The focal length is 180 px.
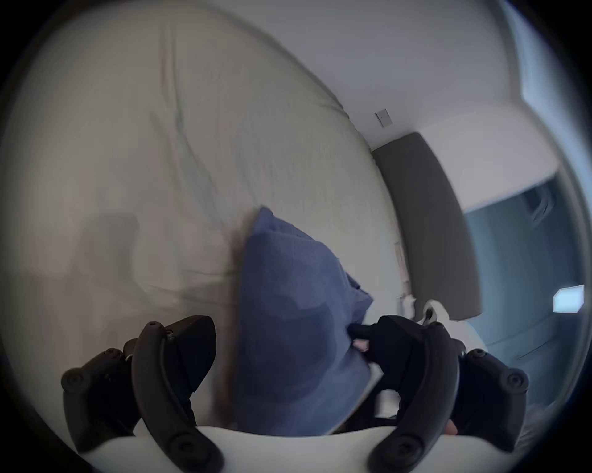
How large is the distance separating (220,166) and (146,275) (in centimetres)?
10.8

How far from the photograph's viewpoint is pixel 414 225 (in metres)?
1.018

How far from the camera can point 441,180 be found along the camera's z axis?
92.9 centimetres

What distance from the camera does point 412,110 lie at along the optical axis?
38.26 inches

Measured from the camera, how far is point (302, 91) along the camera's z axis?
16.77 inches

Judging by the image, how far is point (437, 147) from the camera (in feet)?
3.316

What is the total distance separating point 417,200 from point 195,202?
1.340 m

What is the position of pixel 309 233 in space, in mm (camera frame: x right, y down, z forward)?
(17, -5, 218)

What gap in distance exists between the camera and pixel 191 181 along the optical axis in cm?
11.3

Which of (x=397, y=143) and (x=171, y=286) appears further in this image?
(x=397, y=143)

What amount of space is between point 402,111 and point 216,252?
1645 mm

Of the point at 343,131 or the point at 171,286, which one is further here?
the point at 343,131

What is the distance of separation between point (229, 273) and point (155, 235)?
5.8 cm

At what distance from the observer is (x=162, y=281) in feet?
0.266

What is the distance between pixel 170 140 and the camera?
103 millimetres

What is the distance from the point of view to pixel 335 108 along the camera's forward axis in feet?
2.584

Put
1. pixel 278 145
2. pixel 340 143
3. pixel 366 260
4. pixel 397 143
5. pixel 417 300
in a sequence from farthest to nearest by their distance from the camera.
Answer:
pixel 397 143
pixel 417 300
pixel 340 143
pixel 366 260
pixel 278 145

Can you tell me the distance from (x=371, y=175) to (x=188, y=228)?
91.2 cm

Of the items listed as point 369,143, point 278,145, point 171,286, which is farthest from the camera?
point 369,143

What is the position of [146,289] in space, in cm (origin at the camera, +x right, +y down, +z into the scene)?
(-8.4, 3.0, 7.2)

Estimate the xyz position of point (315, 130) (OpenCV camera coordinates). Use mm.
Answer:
(47, -255, 367)

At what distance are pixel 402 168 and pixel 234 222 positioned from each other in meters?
1.468

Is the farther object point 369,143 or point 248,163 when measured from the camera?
point 369,143
